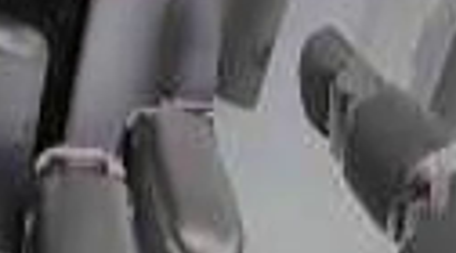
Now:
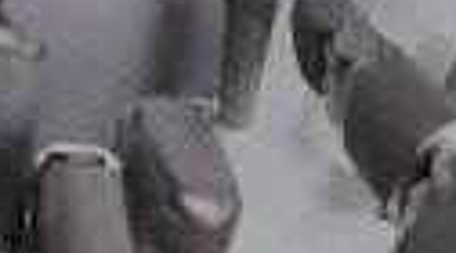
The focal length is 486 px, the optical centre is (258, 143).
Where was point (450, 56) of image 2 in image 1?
out of view
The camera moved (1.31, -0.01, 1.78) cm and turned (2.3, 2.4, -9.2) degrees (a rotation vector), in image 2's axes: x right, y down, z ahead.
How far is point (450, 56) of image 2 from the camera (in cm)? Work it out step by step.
Same point in image 1: out of view, so can't triangulate
Depth by eye ≈ 18.7 cm
